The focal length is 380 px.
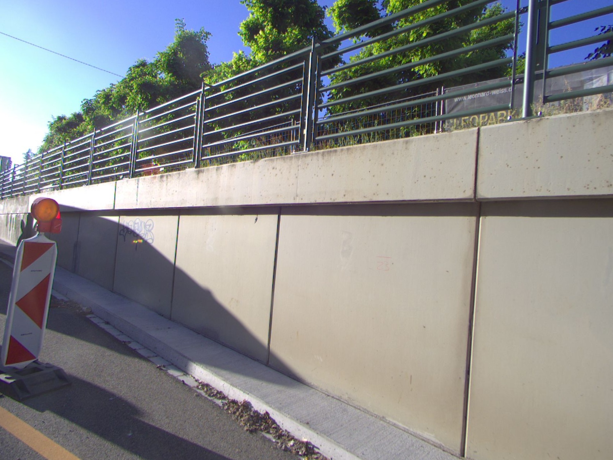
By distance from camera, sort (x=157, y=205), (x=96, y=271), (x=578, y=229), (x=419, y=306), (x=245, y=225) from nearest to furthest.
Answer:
(x=578, y=229), (x=419, y=306), (x=245, y=225), (x=157, y=205), (x=96, y=271)

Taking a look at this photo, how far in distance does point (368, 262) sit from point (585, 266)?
151cm

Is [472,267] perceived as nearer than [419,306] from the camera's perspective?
Yes

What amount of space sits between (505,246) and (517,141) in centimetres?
67

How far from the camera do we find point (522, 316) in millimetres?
2509

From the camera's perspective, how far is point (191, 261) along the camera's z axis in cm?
502

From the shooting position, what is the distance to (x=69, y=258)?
8.15 meters

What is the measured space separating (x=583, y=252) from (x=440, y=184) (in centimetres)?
97

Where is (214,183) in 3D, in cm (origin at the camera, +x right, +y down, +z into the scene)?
(-114, -55, 467)

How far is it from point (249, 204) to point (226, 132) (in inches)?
47.8

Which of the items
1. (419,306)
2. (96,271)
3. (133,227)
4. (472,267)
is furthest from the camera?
(96,271)

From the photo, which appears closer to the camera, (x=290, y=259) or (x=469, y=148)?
(x=469, y=148)

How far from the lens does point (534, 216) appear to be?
2511 millimetres

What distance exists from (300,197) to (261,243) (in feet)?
2.58

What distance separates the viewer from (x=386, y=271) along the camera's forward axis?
3.15 meters

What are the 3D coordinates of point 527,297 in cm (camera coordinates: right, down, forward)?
(145, 42, 248)

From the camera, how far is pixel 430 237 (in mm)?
2945

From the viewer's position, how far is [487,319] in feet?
8.60

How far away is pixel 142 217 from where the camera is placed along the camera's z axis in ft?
19.9

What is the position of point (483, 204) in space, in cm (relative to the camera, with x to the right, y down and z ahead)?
(125, -17, 269)

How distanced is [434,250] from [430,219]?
24 cm

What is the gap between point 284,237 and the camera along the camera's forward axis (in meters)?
3.94
